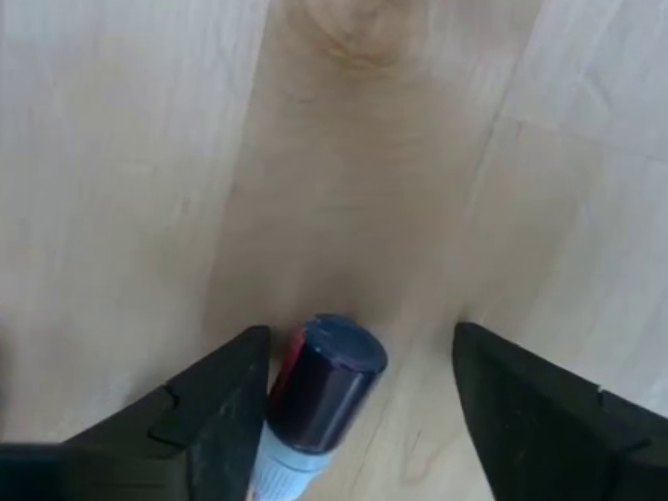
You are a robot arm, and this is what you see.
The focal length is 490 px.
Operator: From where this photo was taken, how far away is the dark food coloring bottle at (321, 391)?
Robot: 94 millimeters.
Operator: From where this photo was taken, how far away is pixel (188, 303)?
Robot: 106 millimeters.
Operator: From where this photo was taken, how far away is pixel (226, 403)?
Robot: 71 millimeters.
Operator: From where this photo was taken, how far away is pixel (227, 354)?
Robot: 85 millimeters.
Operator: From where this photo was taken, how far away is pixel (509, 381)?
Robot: 79 millimeters.
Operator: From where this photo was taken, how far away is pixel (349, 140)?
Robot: 96 millimeters.
